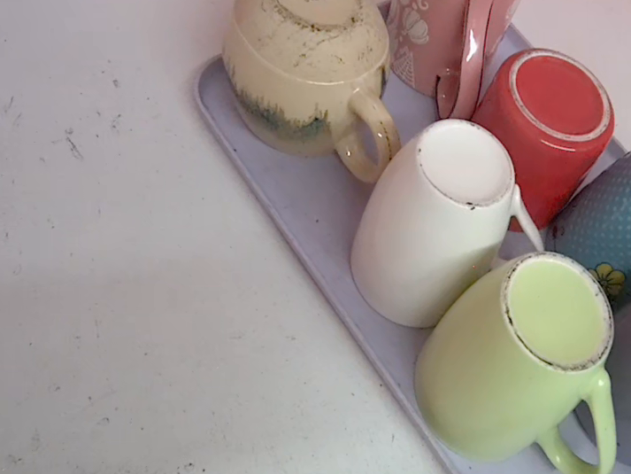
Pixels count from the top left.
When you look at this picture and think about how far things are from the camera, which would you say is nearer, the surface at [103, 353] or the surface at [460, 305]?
surface at [460, 305]
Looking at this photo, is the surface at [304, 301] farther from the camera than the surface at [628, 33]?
No
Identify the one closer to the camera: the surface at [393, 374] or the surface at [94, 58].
surface at [393, 374]
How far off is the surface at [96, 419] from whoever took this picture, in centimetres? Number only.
32.1
